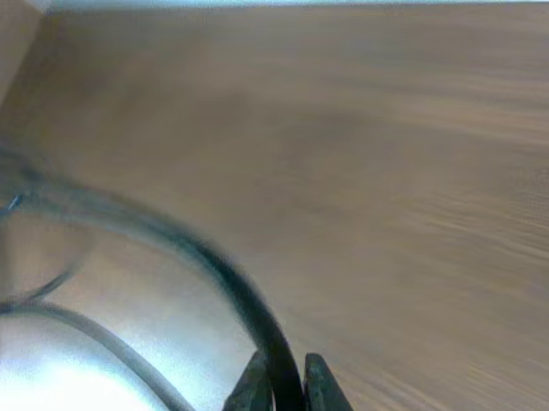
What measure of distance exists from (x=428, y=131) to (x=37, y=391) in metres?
0.61

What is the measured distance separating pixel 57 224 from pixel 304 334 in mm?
467

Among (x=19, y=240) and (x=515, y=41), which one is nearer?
(x=515, y=41)

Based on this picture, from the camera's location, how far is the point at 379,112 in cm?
46.6

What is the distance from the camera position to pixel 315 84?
0.52 m

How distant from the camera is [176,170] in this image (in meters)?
0.60

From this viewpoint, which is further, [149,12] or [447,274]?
[149,12]

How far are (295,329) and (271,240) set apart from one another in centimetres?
10.3

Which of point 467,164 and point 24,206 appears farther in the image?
point 24,206

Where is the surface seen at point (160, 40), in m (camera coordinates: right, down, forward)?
(-0.183, -0.267, 0.712)

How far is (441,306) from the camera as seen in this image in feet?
1.22

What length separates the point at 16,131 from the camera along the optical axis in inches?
33.81

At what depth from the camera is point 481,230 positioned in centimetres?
37.5

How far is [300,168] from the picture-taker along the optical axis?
495 millimetres

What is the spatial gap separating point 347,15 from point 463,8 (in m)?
0.14

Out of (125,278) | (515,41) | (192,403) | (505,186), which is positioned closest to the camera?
(505,186)

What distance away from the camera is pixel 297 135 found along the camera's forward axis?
1.680 feet

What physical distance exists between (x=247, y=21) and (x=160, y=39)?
0.17 meters

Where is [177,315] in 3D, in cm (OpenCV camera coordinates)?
(-11.5, 13.2, 51.8)

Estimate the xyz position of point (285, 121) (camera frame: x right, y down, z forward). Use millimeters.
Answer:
(14, -101, 527)

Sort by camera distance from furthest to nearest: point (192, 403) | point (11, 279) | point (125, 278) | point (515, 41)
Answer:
point (11, 279) > point (125, 278) > point (192, 403) > point (515, 41)

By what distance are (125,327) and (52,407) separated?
0.513 feet

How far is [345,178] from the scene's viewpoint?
1.515ft
